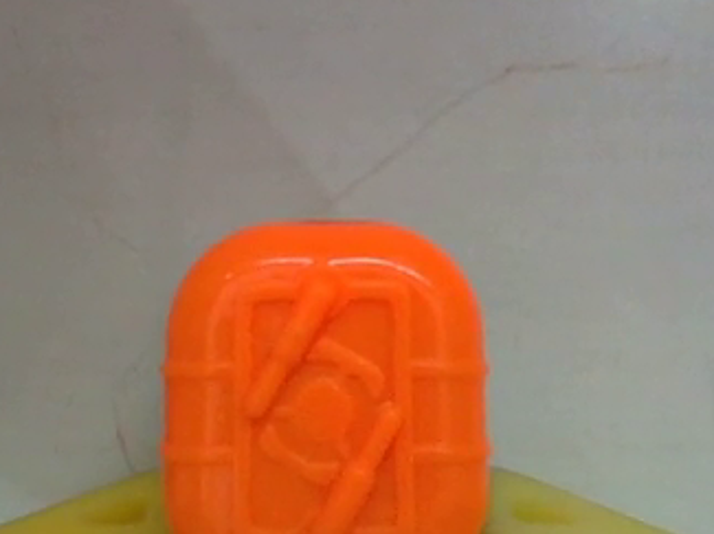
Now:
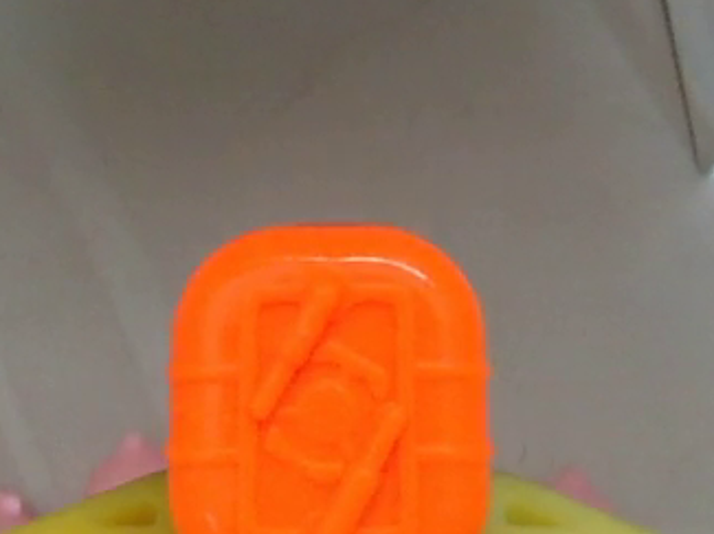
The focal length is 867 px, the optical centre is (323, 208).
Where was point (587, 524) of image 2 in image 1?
on the gripper
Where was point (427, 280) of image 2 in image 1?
moved
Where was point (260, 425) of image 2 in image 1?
moved
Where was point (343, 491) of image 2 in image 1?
moved
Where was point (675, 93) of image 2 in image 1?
out of view
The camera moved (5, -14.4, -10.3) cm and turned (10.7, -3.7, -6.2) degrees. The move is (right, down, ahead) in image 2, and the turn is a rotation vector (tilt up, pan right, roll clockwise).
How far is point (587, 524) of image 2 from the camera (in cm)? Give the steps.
Same point in image 1: it moves with the camera, so can't triangulate
Depth ≈ 7.8 cm
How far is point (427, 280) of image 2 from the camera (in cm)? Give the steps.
Same point in image 1: it moved, so can't triangulate
Depth ≈ 6.7 cm
